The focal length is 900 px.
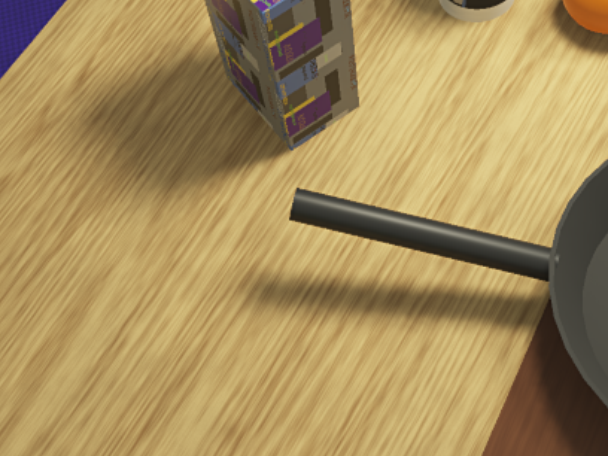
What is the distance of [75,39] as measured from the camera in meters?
0.766

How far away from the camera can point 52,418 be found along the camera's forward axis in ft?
1.990

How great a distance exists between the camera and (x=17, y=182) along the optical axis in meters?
0.702

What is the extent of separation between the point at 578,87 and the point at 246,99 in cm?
25.3

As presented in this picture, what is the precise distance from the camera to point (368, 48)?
2.384ft

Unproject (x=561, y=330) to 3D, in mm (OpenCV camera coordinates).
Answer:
(156, 62, 549)

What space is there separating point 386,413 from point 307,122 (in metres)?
0.224

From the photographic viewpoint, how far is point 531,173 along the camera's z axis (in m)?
0.657

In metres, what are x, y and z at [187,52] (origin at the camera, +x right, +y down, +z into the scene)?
(-0.097, -0.145, 0.745)

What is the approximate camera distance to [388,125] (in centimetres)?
69.0

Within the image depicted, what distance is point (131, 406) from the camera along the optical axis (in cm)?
60.5

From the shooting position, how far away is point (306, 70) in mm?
624

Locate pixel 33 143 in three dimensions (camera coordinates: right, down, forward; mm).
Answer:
(-218, -68, 719)

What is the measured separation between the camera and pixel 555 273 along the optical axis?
0.569 meters
